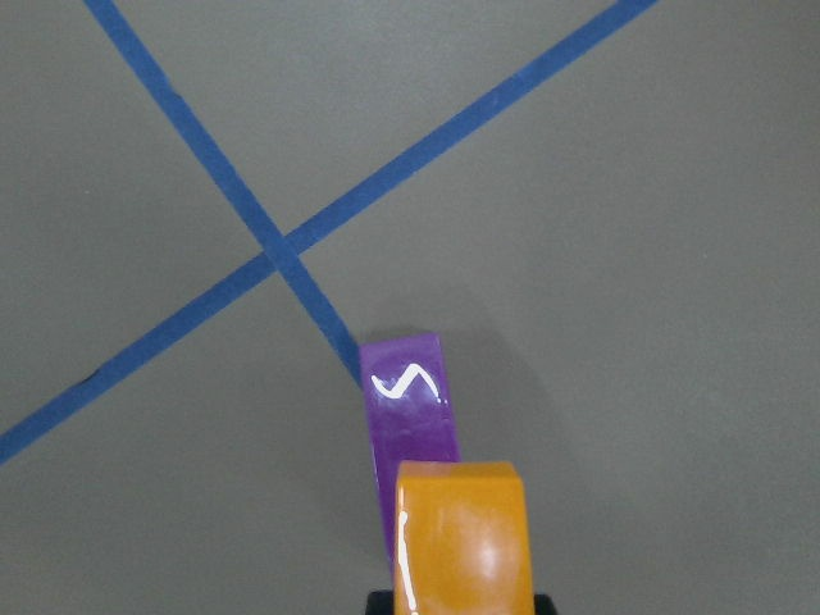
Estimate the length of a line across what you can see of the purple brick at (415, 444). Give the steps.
Actual size: about 2.9 cm
Opposite edges: (373, 451), (456, 439)
Size in pixels = sqrt((456 - 373)^2 + (451 - 439)^2) = 84 px
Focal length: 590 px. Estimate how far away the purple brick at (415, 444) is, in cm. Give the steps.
Depth = focal length * actual size / size in pixels = 590 * 2.9 / 84 = 20.4 cm
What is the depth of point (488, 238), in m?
0.24
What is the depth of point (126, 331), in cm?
24.3
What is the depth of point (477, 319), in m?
0.24
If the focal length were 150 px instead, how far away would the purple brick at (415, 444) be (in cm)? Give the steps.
Depth = focal length * actual size / size in pixels = 150 * 2.9 / 84 = 5.2 cm
